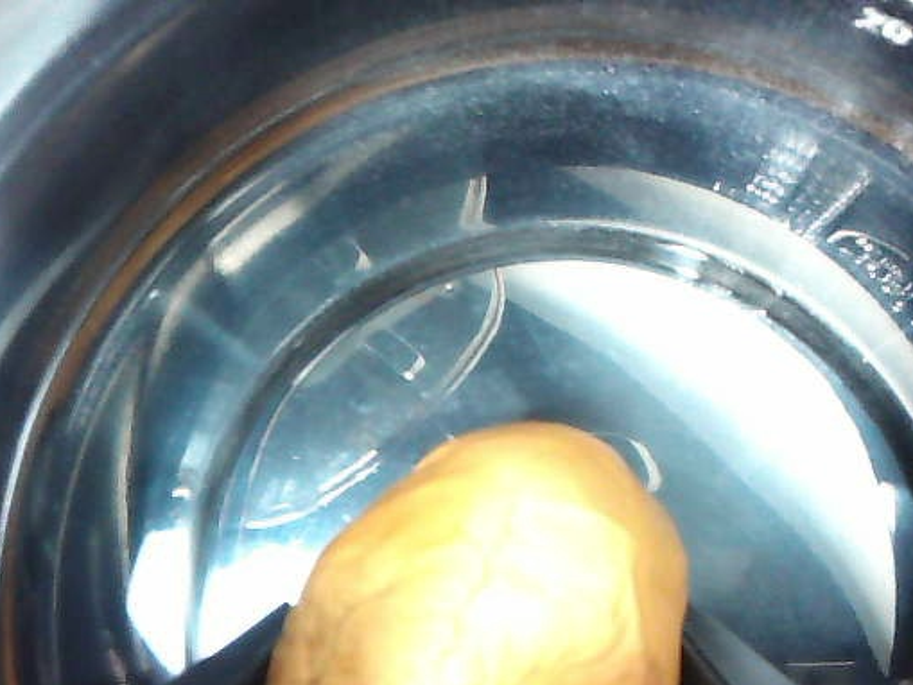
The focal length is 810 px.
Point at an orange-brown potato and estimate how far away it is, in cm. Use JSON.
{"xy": [481, 664], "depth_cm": 7.6}
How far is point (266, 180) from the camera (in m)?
0.133
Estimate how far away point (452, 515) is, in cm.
8.3
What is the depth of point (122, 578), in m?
0.146
